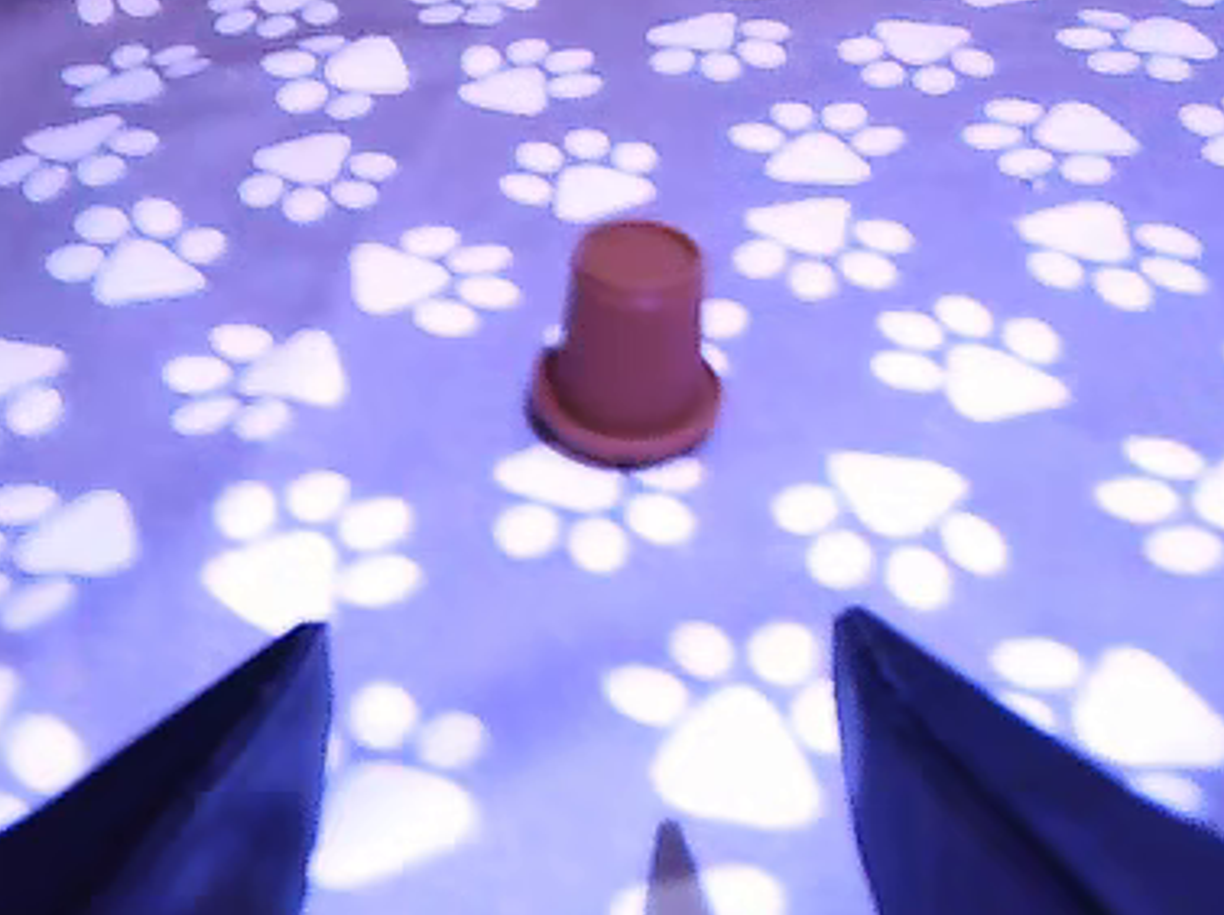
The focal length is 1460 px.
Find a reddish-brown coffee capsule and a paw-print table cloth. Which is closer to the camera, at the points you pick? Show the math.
Reddish-brown coffee capsule: at (624, 390), depth ~ 22.5 cm
Paw-print table cloth: at (27, 309), depth ~ 26.8 cm
Depths: 22.5 < 26.8
Closer: reddish-brown coffee capsule
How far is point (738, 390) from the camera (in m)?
0.245
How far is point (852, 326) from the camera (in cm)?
25.7
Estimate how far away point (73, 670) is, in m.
0.203
